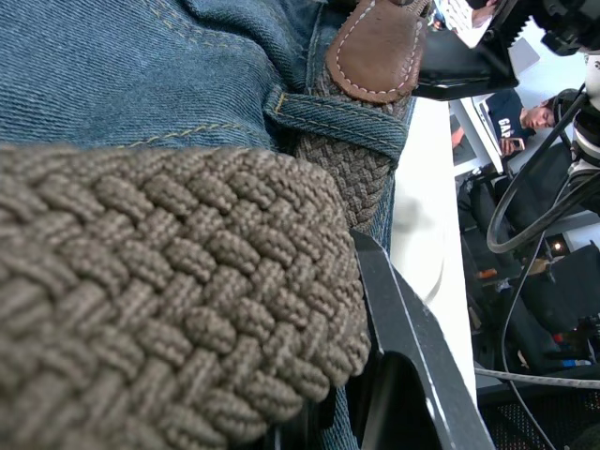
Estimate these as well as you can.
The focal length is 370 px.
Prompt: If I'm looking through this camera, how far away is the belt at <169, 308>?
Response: 49 millimeters

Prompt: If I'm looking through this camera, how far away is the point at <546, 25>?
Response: 155 millimeters

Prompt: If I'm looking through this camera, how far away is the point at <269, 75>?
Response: 118 millimeters

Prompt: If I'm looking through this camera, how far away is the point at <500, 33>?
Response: 163 millimeters

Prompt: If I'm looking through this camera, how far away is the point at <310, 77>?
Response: 125 millimeters

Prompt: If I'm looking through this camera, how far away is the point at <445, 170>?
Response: 365 millimeters

